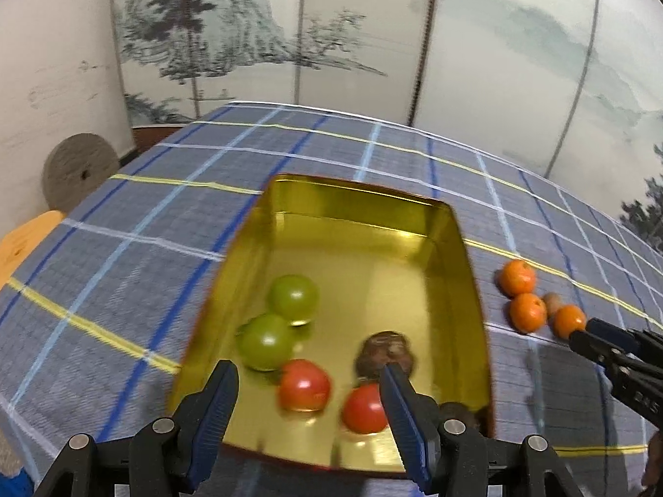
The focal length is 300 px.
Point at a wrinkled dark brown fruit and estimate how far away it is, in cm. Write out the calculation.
Pixel: (389, 346)
Opposite edges: (355, 360), (410, 351)
Size in pixels = √((410 − 355)² + (360 − 351)²) = 56 px
True size ≈ 3.7 cm
Depth = focal length × true size ÷ size in pixels = 300 × 3.7 ÷ 56 = 19.8 cm
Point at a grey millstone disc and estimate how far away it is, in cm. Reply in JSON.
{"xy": [83, 160], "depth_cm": 108.7}
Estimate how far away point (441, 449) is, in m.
0.07
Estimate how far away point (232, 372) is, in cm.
10.7
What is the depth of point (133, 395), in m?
0.18
